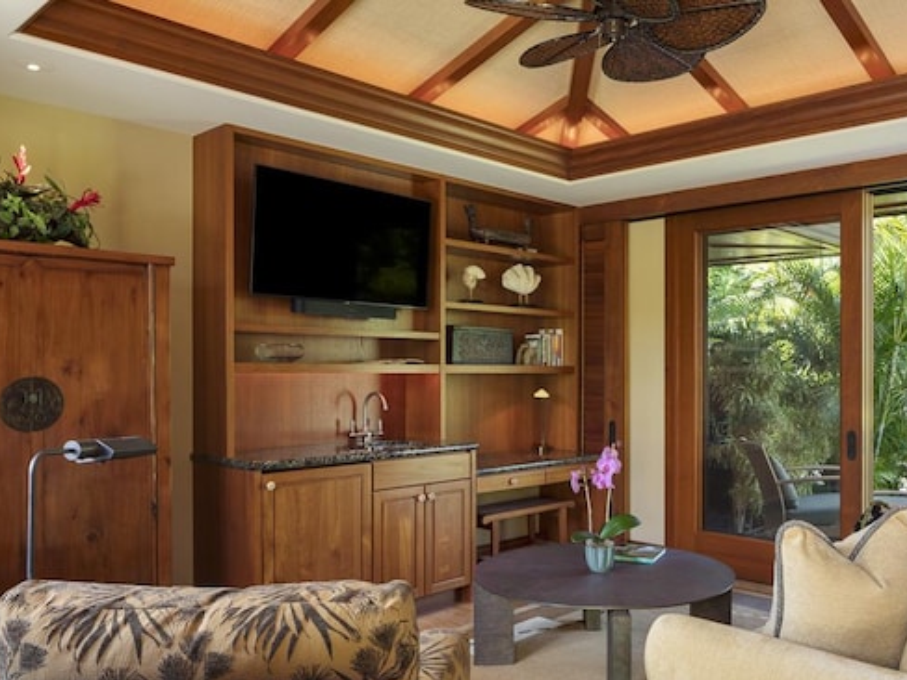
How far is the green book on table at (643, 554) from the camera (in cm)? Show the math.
Edge pixels: (614, 550), (664, 555)
Real size ≈ 21.9 cm
Size in pixels = sqrt((664 - 614)^2 + (555 - 550)^2) = 50 px
Focal length ≈ 800 px
Depth = focal length * real size / size in pixels = 800 * 21.9 / 50 = 350.4 cm
